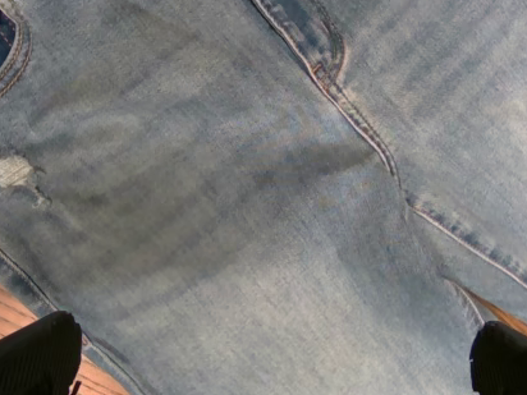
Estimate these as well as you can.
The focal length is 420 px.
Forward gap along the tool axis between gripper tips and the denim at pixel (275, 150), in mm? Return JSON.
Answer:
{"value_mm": 166}
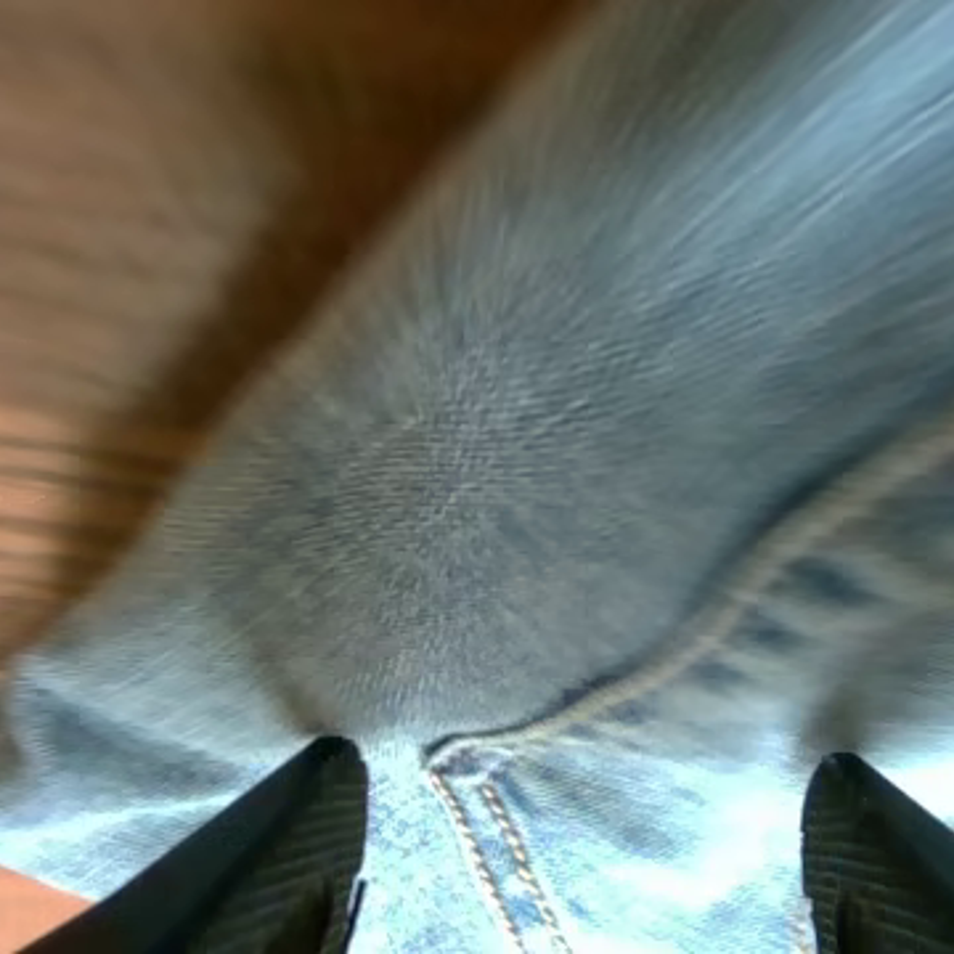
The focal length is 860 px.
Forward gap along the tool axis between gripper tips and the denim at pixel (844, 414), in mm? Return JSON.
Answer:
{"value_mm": 6}
